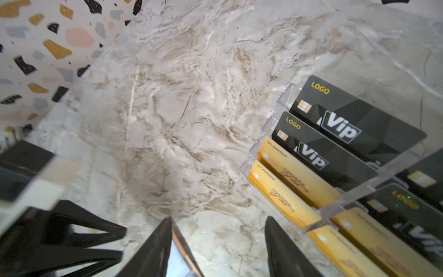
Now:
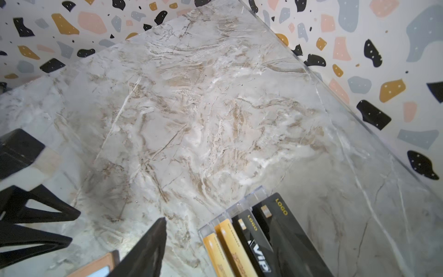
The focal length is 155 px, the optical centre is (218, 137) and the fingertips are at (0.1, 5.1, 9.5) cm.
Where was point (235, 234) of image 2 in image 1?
[279, 146]
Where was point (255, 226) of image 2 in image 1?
[297, 125]
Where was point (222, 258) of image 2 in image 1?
[272, 180]
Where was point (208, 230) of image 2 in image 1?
[249, 164]
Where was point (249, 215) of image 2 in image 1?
[287, 116]
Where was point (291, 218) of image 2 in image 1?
[335, 93]
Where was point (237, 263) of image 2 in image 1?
[289, 178]
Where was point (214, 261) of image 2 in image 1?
[264, 191]
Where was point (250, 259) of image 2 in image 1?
[303, 162]
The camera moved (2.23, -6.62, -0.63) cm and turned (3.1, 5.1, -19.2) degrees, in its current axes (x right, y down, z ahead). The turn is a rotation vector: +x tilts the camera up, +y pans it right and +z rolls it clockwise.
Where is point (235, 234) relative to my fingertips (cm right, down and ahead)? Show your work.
In image 1: (279, 146)
Lens distortion: small, but non-square pixels can throw off triangulation
Depth by eye ≈ 17.5 cm
Right of the camera ≈ 2.0 cm
Down from the camera ≈ 10.2 cm
Offset = (right, down, depth) - fingertips = (2.0, 10.2, 17.5) - (0.1, 5.1, 9.5) = (1.9, 5.1, 8.0) cm
Between the fingers? no
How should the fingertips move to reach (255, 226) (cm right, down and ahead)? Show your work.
In image 1: (297, 125)
Lens distortion: small, but non-square pixels can throw off triangulation
Depth by eye ≈ 16.1 cm
Right of the camera ≈ 3.8 cm
Down from the camera ≈ 8.6 cm
Offset = (right, down, depth) - fingertips = (3.8, 8.6, 16.1) - (0.1, 5.1, 9.5) = (3.7, 3.5, 6.6) cm
Between the fingers? no
